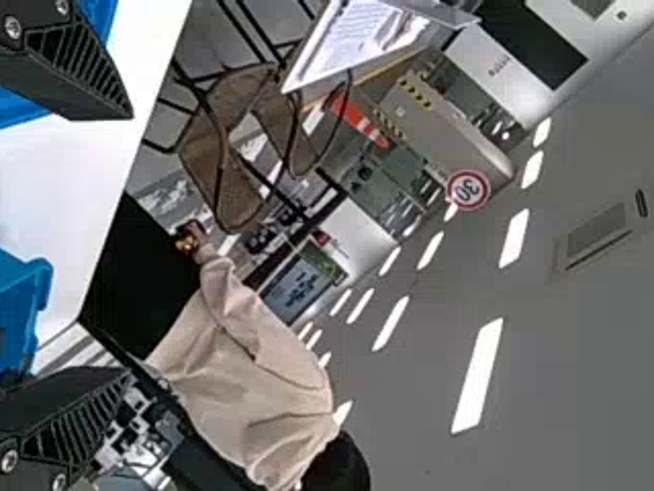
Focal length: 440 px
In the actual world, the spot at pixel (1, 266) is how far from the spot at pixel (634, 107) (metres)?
It comes to 6.76 m.

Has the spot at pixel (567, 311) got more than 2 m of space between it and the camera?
Yes.

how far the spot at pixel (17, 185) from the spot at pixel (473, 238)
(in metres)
Estimated: 6.90 m.

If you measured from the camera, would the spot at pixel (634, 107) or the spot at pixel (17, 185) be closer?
I'd say the spot at pixel (17, 185).

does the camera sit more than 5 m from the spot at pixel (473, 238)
Yes.

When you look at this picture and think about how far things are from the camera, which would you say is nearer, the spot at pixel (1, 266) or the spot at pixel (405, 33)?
The spot at pixel (1, 266).

